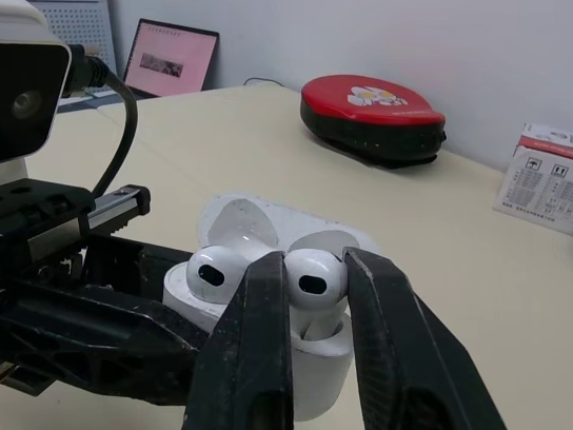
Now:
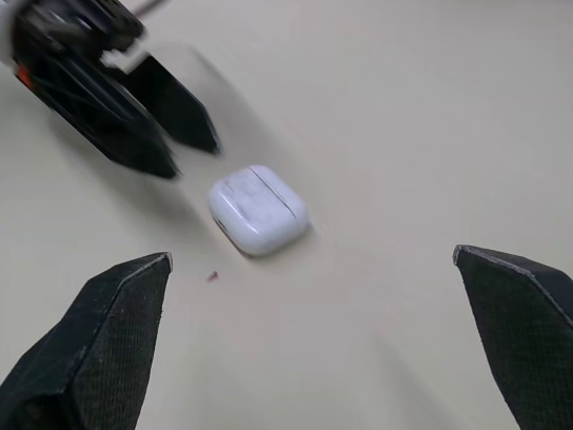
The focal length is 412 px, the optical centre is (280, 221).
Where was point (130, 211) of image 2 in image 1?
out of view
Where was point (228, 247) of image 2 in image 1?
out of view
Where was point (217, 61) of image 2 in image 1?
hidden
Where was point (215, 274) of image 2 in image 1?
out of view
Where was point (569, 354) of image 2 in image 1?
on the gripper
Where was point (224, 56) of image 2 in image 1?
hidden
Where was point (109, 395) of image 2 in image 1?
on the gripper
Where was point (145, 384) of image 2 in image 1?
on the gripper
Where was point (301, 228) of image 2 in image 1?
out of view
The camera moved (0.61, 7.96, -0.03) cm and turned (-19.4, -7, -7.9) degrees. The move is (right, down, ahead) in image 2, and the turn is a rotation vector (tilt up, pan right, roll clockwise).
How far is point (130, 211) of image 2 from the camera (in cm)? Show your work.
In image 1: out of view, so can't triangulate
Depth ≈ 21.6 cm
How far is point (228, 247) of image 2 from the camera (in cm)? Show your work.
In image 1: out of view, so can't triangulate
Depth ≈ 21.3 cm
